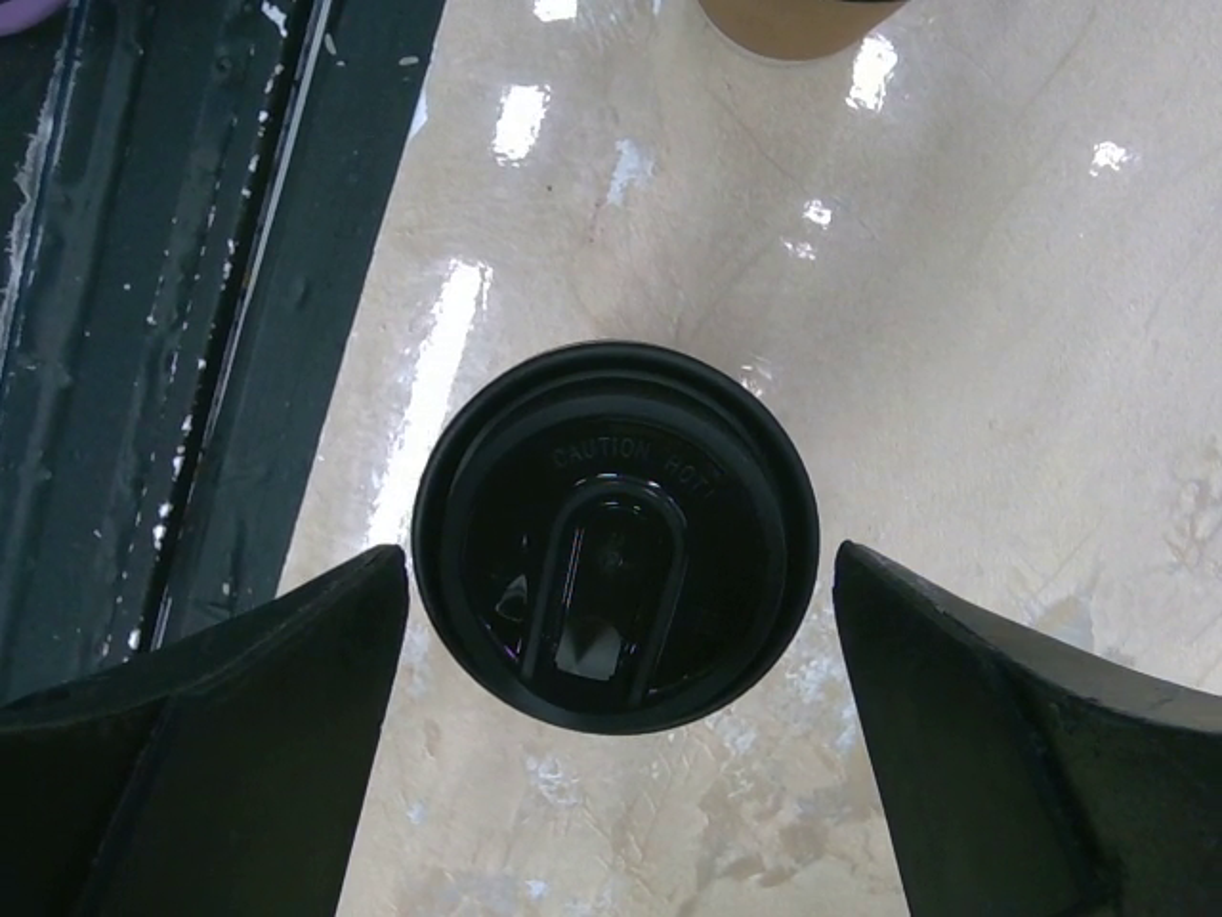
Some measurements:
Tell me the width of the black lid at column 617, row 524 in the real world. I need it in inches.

I'd say 3.3 inches.

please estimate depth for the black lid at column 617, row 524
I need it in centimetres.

That's 15.3 centimetres.

